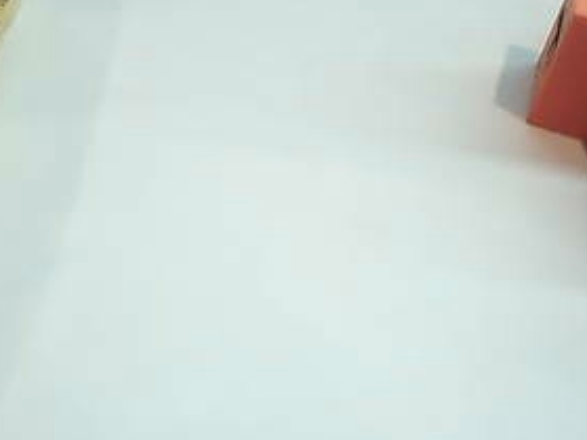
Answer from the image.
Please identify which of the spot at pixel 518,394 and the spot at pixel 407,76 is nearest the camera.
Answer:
spot at pixel 518,394
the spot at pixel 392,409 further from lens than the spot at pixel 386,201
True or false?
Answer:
false
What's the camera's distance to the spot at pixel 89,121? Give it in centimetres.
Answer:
33.1
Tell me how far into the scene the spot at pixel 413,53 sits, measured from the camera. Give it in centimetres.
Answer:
40.6
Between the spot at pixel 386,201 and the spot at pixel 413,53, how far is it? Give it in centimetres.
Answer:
10.2
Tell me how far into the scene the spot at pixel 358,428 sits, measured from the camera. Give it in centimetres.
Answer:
25.8
